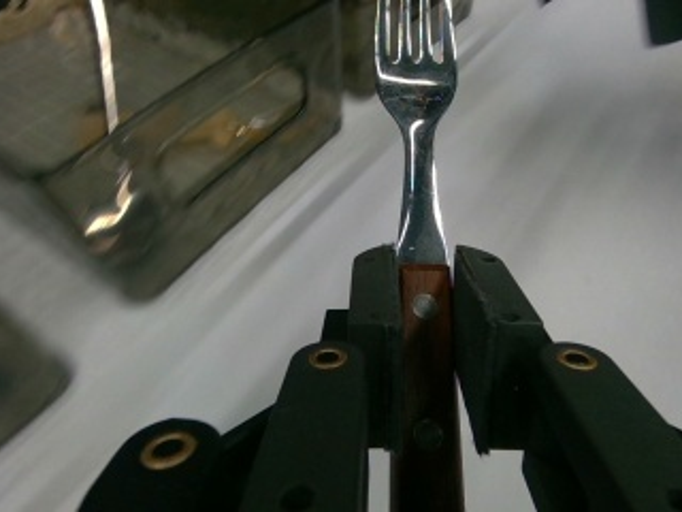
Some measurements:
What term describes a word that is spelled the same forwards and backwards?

A palindrome

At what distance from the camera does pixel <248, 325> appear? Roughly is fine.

About 20 cm

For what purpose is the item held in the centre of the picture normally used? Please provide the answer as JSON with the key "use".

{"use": "eating food"}

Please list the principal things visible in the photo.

Fork, gripper, clear containers, white surface

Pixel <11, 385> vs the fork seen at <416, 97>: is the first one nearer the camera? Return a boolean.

False

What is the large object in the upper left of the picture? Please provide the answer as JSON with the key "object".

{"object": "transparent plastic container"}

